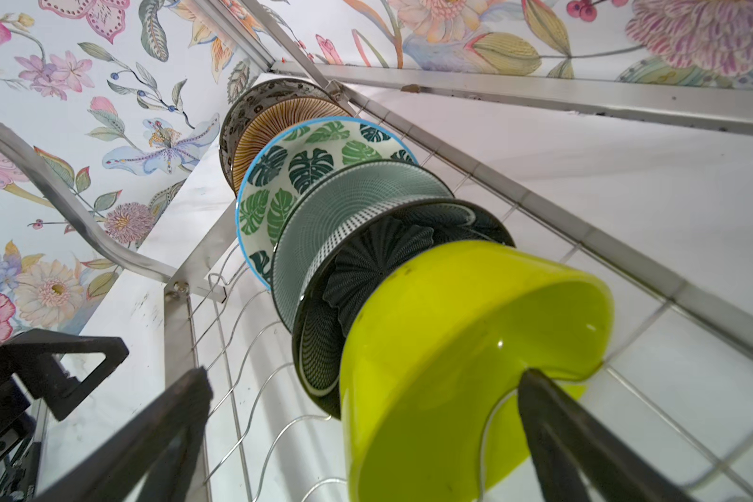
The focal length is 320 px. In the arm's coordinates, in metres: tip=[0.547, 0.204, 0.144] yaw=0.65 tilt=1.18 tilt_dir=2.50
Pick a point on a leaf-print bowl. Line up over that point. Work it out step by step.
Leaf-print bowl: pixel (325, 144)
Where the gripper would land: (483, 424)
Gap right in the image ≈ -0.033 m
Gap up in the image ≈ 0.124 m
Image right, in the arm's axes = (cos(yaw), sin(yaw)) = (cos(0.65), sin(0.65)) = (0.796, 0.605)
Image up, in the arm's axes = (-sin(yaw), cos(yaw)) = (-0.605, 0.796)
Move = gap right × image right + gap up × image up = -0.033 × (0.796, 0.605) + 0.124 × (-0.605, 0.796) = (-0.101, 0.079) m
Goal = tip + move = (0.547, 0.204) + (-0.101, 0.079) = (0.446, 0.283) m
Length of the move = √((-0.101)² + 0.079²) = 0.128 m
Already lined up (within 0.02 m)? 0.128 ≥ 0.02, so no
